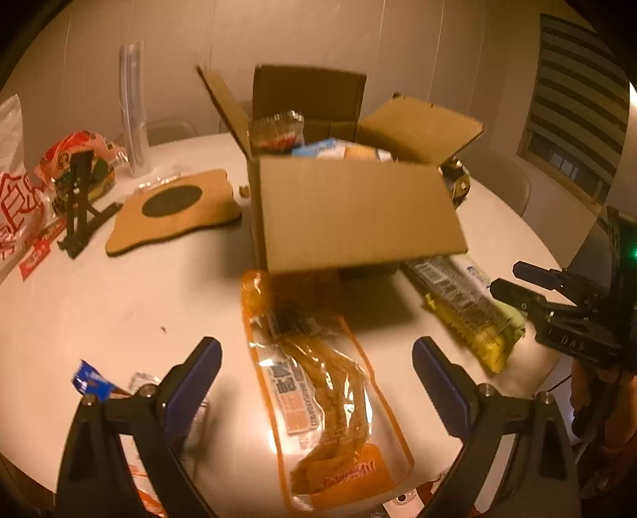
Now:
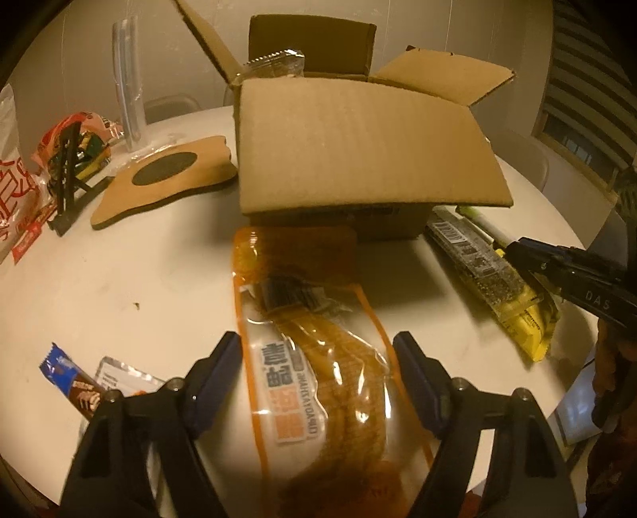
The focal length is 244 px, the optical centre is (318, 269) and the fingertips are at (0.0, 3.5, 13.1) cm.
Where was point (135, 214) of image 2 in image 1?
[150, 245]
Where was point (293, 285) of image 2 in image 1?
[291, 316]
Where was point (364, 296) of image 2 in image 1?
[345, 323]
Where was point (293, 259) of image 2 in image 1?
[290, 295]
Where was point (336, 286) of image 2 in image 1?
[324, 316]
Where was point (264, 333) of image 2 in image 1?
[272, 354]
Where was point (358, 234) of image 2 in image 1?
[340, 272]
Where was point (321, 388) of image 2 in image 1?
[317, 392]
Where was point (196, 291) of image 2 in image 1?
[214, 320]
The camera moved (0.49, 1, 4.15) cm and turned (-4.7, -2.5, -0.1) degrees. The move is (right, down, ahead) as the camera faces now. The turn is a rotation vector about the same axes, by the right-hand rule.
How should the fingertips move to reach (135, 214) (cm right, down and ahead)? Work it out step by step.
In image 1: (150, 245)
Lens distortion: too large to triangulate
Estimated depth ≈ 19.7 cm
Right of the camera ≈ -19.0 cm
Down from the camera ≈ -5.8 cm
Offset = (right, down, depth) - fingertips = (-19.0, -5.8, 19.7) - (0.0, 3.5, 13.1) = (-19.0, -9.3, 6.6) cm
Is that point where the fingertips would close? no
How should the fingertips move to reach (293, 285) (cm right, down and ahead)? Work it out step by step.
In image 1: (291, 316)
Lens distortion: small
Without the rotation = (291, 316) rotated by (4.7, 2.5, 0.1) degrees = (302, 295)
Disparity in y = 295 - 285 = 10 px
Pixels from centre = 295 - 269 = 26 px
Depth = (focal length · move down - pixels from centre · move ahead) / disparity = (244 · 1 - 26 · 4.15) / 10 = (244 - 107.9) / 10 = 136.1 / 10 = 13.6 cm
Right of the camera = (x - centre x) · depth / focal length = (293 - 318) · 13.6 / 244 = -1.4 cm
Down from the camera = (y - centre y) · depth / focal length = (285 - 269) · 13.6 / 244 = 0.9 cm
Offset = (right, down, depth) - fingertips = (-1.4, 0.9, 13.6) - (0.0, 3.5, 13.1) = (-1.4, -2.6, 0.5) cm
Is that point where the fingertips would close? no
